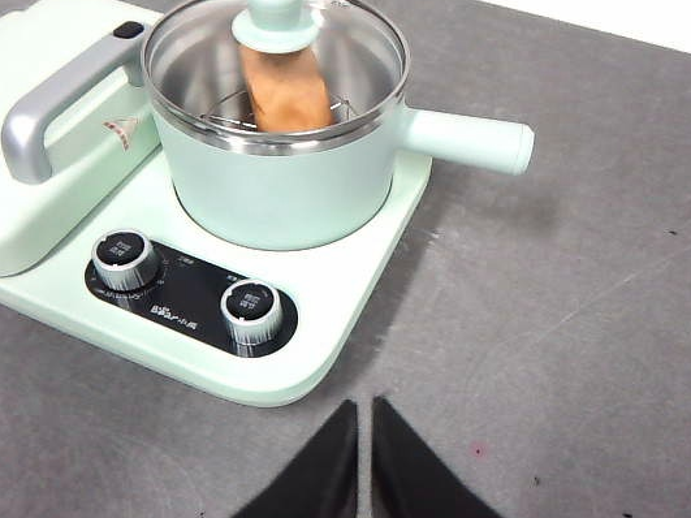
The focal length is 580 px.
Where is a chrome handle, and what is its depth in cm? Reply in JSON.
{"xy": [60, 104], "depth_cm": 34.4}
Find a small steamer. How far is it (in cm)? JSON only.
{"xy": [275, 176], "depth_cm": 32.1}
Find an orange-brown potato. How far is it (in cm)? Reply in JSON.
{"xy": [283, 87], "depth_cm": 34.6}
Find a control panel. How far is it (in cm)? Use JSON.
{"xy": [189, 301], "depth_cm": 34.5}
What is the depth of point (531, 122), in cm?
55.2
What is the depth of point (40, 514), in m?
0.323
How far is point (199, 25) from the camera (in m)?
0.367
